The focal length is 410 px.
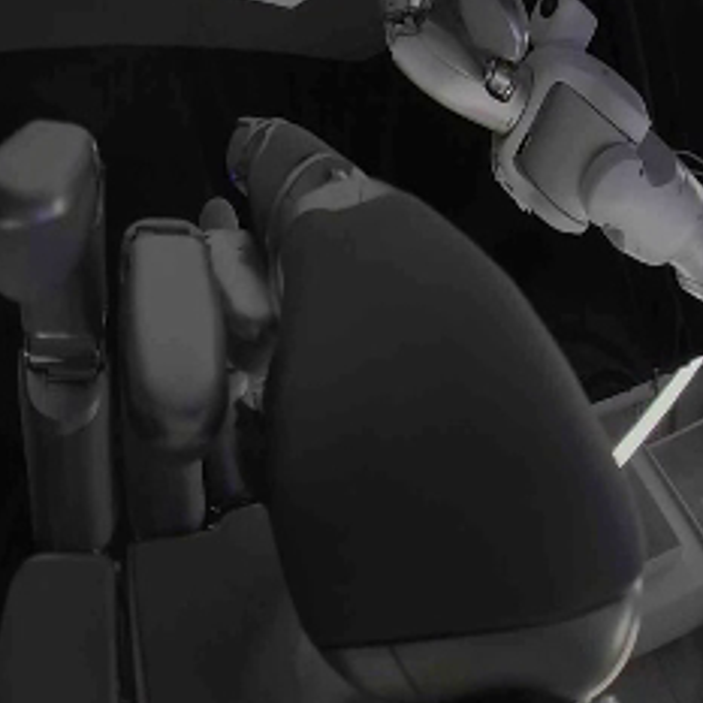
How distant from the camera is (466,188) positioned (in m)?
1.052

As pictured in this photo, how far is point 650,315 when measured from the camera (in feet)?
3.753

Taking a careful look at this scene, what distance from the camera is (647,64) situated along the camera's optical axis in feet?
3.148

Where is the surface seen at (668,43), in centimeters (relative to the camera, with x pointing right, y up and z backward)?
(107.1, 74.6, -92.3)

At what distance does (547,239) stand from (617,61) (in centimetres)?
53.0

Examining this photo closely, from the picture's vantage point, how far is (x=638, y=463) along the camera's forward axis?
2319mm

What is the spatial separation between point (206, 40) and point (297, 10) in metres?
0.116

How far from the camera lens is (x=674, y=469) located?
2.259 m

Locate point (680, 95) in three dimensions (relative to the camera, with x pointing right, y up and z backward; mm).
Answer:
(1122, 620, -971)

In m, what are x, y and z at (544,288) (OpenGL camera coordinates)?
(0.585, 0.136, -1.140)

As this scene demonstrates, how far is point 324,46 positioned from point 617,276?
105.6cm

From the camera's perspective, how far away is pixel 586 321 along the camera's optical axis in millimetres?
1168

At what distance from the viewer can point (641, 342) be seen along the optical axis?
3.859 feet

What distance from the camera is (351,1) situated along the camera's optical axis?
17.20 inches

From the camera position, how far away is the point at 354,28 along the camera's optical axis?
556 mm
